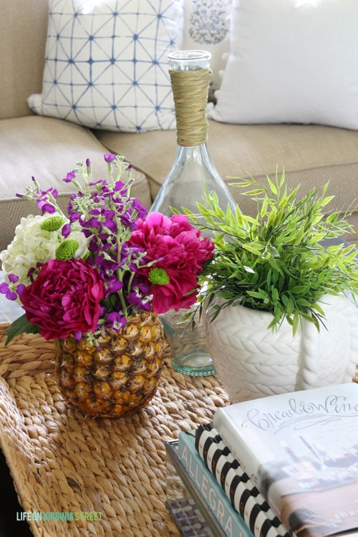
Prompt: Which is further into the scene, the pink peony at (172, 258) or the clear glass bottle?
Response: the clear glass bottle

Prompt: Find the true width of the pink peony at (172, 258). A rough figure will do.
Response: 4 inches

Prompt: Measure how far the pineapple vase at (112, 367) and the clear glass bottle at (190, 190) are from each other. A rough figure will do.
Response: 10 inches

